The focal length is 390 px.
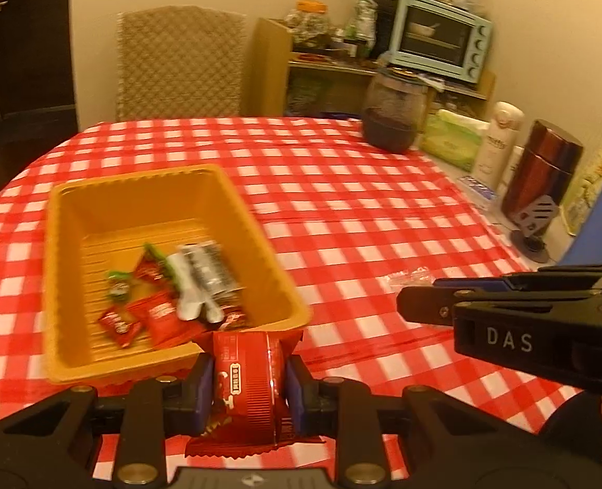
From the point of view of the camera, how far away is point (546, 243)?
632 millimetres

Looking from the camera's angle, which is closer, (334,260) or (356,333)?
(356,333)

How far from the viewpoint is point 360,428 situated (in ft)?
0.25

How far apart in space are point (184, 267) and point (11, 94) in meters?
3.23

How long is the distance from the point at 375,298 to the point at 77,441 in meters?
0.39

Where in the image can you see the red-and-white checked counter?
[366,229]

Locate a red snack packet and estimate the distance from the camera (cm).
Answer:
[246,397], 12.5 cm

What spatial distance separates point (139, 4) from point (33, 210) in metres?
1.14

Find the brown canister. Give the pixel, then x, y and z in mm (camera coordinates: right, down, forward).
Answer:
(541,167), at (433, -140, 588)

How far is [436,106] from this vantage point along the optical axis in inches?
54.55

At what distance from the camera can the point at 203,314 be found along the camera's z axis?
341mm

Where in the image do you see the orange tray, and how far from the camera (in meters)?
(64, 272), 0.317 meters

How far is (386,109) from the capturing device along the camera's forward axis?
2.394ft

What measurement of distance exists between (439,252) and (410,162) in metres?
0.28

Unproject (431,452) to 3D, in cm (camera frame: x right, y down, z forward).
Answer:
(2.7, 4.1, 6.6)

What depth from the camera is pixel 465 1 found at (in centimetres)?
124.8

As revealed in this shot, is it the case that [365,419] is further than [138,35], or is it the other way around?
[138,35]

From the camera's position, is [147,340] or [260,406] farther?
[147,340]

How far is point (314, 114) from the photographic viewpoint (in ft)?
5.19

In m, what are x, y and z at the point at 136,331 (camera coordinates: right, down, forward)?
(-0.150, 0.079, 0.327)

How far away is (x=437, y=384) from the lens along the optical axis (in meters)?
0.35
